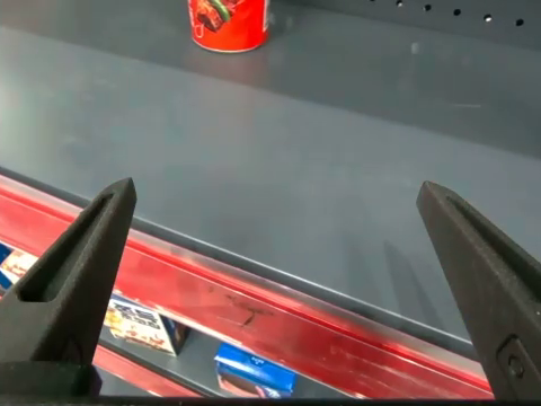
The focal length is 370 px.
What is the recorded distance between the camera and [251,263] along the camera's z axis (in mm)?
208

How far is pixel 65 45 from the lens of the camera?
13.19 inches

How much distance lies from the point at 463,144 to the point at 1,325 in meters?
0.297

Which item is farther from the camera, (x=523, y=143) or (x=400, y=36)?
(x=400, y=36)

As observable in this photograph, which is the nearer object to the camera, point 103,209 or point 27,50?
point 103,209

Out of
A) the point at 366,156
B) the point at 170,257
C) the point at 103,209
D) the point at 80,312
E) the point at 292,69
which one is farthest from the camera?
the point at 292,69

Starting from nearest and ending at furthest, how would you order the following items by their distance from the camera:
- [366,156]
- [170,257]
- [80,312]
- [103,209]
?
[80,312]
[103,209]
[170,257]
[366,156]

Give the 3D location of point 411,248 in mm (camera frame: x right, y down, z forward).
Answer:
(83, 27, 222)

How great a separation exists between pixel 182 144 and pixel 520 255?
21.8 centimetres

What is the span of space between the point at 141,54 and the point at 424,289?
11.85 inches

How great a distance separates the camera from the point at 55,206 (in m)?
0.228

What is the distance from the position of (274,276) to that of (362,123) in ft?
0.489

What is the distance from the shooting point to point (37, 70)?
30.7cm

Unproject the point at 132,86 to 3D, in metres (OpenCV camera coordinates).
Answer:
(-0.116, -0.097, 0.302)

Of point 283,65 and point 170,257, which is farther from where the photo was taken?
point 283,65

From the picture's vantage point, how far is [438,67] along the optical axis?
1.136 ft

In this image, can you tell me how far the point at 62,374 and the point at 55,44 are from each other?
368mm

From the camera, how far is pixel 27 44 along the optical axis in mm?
332

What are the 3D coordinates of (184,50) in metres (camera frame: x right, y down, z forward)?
(-0.082, -0.144, 0.343)

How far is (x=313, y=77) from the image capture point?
1.067 feet

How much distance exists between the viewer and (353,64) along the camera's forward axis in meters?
0.342

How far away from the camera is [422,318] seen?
0.196 metres

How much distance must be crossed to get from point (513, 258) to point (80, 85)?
320 millimetres
